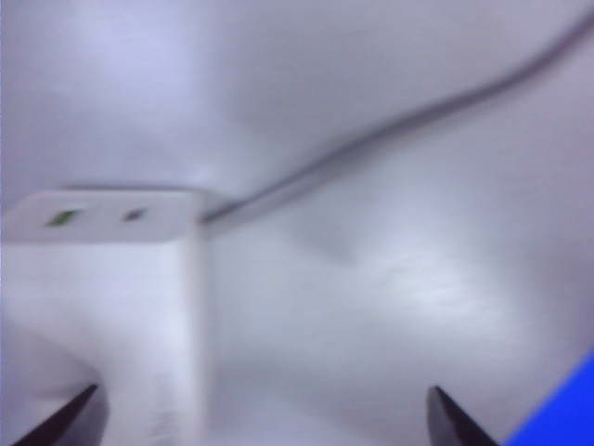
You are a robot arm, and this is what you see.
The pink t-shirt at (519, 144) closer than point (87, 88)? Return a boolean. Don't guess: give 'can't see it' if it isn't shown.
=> can't see it
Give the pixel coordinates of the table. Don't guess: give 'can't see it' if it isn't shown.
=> (418, 280)
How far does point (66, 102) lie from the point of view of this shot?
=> 11.3 cm.
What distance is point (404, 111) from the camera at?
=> It's about 11.8 cm away.
